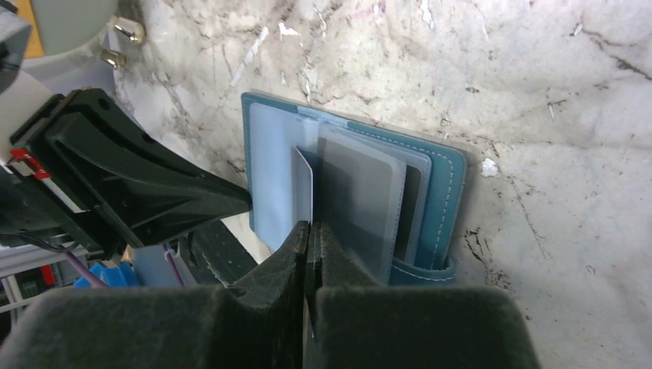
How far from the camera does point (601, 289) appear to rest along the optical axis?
0.314 ft

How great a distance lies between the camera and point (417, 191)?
131 mm

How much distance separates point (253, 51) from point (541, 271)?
0.633 ft

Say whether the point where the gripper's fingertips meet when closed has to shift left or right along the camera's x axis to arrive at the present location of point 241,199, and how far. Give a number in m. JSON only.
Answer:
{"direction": "left", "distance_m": 0.055}

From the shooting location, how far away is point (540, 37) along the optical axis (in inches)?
3.72

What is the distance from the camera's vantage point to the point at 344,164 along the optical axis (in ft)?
0.515

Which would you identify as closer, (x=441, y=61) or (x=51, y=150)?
(x=441, y=61)

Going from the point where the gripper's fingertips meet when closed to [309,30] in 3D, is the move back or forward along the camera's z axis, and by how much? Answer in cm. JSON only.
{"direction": "forward", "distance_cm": 1.8}

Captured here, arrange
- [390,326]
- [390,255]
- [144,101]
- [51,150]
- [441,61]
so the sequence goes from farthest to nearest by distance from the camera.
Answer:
[144,101], [51,150], [390,255], [441,61], [390,326]

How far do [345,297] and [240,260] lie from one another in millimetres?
282

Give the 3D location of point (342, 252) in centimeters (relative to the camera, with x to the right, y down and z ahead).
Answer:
(0.4, 2.0, 10.4)

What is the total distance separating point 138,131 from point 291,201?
0.374 feet

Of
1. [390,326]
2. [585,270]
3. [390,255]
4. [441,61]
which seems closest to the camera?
[390,326]

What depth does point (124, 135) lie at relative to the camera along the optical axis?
0.207 m

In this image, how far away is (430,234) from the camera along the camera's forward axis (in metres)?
0.130

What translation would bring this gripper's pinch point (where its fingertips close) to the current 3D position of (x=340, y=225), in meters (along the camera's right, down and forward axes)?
(0.013, 0.001, 0.018)

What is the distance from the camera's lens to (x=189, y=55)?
0.954 feet

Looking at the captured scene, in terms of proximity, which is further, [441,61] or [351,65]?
[351,65]

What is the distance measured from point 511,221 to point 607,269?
0.028 m

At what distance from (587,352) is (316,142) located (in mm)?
133

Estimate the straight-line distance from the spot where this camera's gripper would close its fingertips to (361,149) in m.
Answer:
0.041

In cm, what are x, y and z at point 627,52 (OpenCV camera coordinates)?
(7.4, -3.3, 8.2)

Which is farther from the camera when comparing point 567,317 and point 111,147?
point 111,147

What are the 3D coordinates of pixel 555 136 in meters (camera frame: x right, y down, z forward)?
(0.067, -0.015, 0.097)

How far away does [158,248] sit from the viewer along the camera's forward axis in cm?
53.2

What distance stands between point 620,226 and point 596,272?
16mm

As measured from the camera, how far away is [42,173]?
0.573 feet
